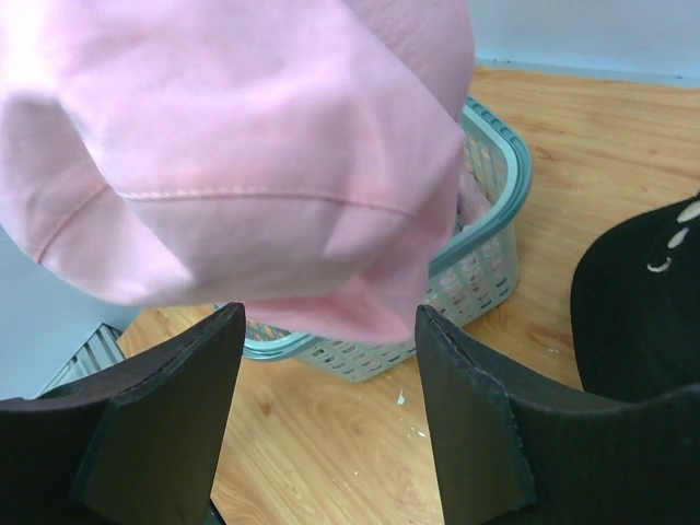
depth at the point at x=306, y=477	45.3 cm
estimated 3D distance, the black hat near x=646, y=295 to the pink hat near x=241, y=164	24.1 cm
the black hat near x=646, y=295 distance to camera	24.3 cm
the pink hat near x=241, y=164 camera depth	12.5 cm
